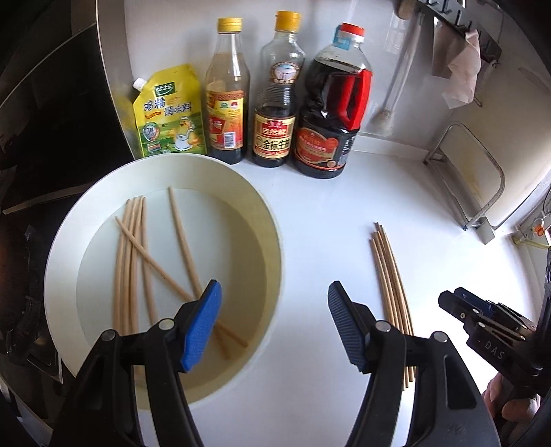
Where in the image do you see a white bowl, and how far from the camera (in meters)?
(265, 220), 0.215 meters

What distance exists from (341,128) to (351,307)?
265mm

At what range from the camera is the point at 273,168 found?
0.357m

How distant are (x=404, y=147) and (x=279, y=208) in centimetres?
36.3

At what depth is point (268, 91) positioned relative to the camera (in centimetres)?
24.7

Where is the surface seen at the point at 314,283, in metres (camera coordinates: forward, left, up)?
(0.253, -0.049, -0.065)

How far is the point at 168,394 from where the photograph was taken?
0.134 ft

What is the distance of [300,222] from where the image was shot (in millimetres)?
301

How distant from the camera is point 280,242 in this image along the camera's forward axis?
185 millimetres

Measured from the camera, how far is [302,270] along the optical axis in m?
0.261

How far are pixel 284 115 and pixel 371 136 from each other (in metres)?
0.235

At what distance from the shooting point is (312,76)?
0.751 ft

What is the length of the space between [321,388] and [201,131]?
41.8cm

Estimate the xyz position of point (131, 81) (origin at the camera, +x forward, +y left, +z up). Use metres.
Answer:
(0.225, 0.241, 0.250)

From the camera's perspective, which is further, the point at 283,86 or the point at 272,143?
the point at 272,143

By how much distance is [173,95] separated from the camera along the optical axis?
0.271m

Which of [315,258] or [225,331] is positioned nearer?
[225,331]

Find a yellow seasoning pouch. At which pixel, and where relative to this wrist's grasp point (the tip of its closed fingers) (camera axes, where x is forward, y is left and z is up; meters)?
[169, 113], offset (0.160, 0.182, 0.236)

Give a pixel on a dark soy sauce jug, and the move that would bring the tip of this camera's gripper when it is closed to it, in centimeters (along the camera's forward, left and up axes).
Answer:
[331, 110], offset (13.2, -8.1, 20.8)

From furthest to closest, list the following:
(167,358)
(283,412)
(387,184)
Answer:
1. (387,184)
2. (283,412)
3. (167,358)
